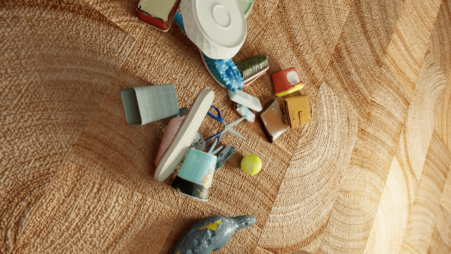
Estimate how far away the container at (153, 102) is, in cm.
79.9
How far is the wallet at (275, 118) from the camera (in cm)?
108.7
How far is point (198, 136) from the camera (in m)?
0.889
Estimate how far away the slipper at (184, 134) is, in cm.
82.3
